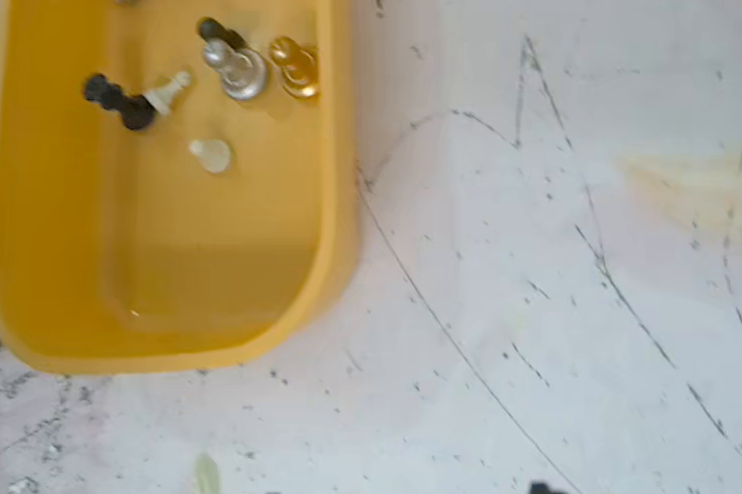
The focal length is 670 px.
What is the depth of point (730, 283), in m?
0.272
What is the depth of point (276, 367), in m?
0.314
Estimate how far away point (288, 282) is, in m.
0.318
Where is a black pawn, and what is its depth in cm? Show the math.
Location: (98, 89)
Endpoints: (84, 85), (151, 121)
Size in pixels = √((151 − 84)² + (121 − 85)²) = 76 px
Actual size ≈ 3.8 cm
Depth = focal length × actual size / size in pixels = 670 × 3.8 / 76 = 33.5 cm
